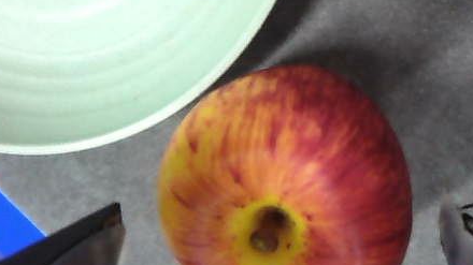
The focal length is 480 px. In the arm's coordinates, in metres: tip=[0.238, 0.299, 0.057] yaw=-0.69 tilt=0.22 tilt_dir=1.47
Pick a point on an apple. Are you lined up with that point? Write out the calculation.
Apple: at (285, 194)
Where the gripper would land: (285, 217)
Error right in the picture ≈ 0.003 m
Error up in the picture ≈ 0.013 m
Picture right, in the arm's axes = (cos(yaw), sin(yaw)) = (cos(-0.69), sin(-0.69)) = (0.771, -0.637)
Picture up, in the arm's axes = (-sin(yaw), cos(yaw)) = (0.637, 0.771)
Move = error right · picture right + error up · picture up = 0.003 · (0.771, -0.637) + 0.013 · (0.637, 0.771) = (0.011, 0.008) m
New position = tip + move = (0.238, 0.299) + (0.011, 0.008) = (0.249, 0.307) m
Length of the move = √(0.011² + 0.008²) = 0.014 m
Lined up (within 0.02 m)? 0.014 < 0.02, so yes
